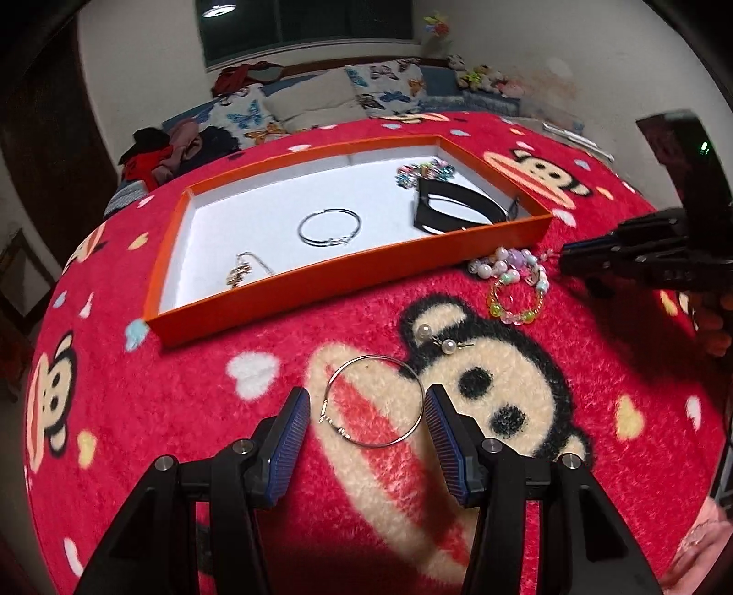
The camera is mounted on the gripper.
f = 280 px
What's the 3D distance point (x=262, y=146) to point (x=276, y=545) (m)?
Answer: roughly 0.488 m
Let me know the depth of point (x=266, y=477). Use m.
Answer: roughly 0.069 m
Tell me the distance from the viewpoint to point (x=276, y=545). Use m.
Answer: roughly 0.091 m
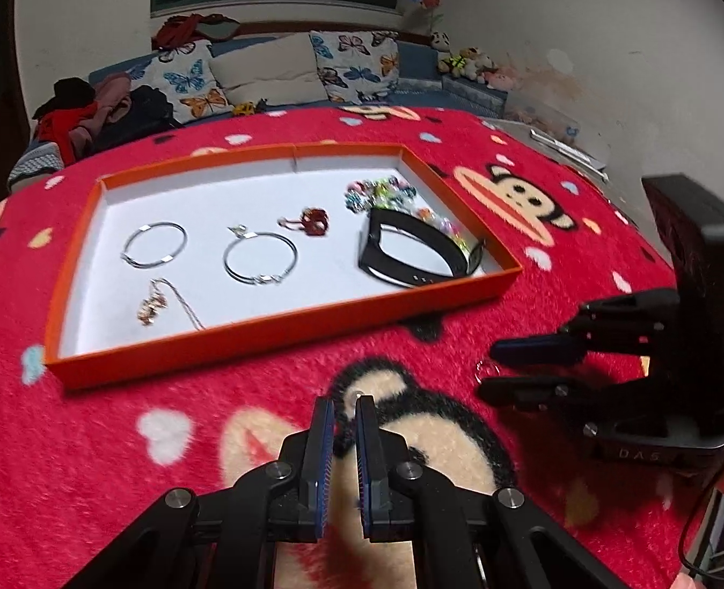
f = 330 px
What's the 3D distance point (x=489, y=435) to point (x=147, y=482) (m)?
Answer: roughly 0.175 m
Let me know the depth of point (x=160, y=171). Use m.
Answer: roughly 0.236 m
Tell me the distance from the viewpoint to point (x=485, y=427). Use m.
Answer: roughly 0.159 m
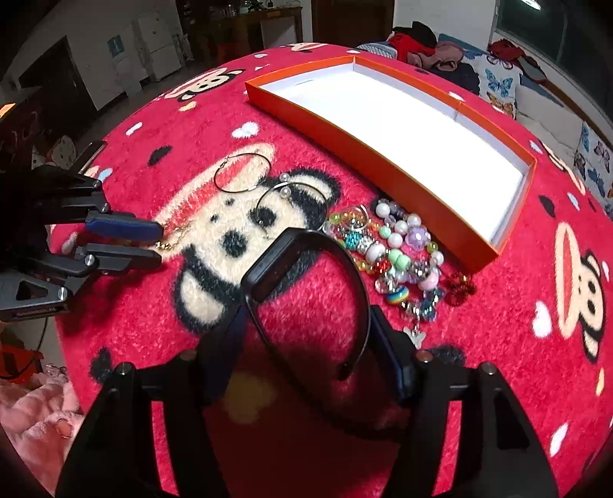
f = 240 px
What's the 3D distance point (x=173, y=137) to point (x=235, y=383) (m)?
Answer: roughly 0.266 m
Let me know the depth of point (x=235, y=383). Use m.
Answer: roughly 0.106 m
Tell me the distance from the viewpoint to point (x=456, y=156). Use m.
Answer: roughly 0.184 m
